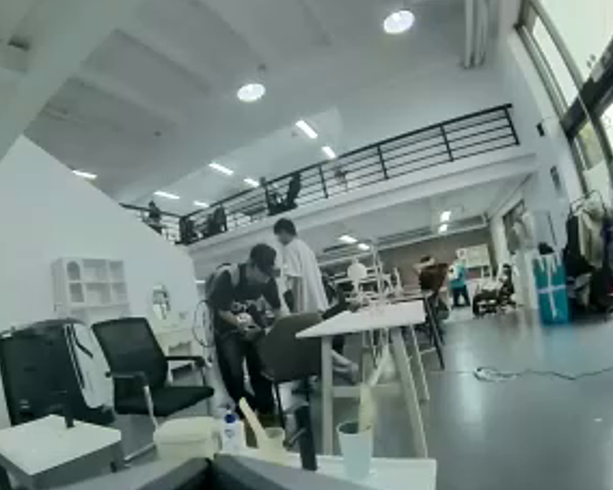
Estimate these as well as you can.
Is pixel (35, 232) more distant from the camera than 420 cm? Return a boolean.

false

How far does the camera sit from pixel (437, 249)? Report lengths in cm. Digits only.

789.7

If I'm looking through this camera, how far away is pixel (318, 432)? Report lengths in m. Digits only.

1.888

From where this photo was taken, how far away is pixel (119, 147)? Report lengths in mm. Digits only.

7126

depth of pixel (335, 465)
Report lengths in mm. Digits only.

714

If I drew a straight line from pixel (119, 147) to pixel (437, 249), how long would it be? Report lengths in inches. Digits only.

314.9

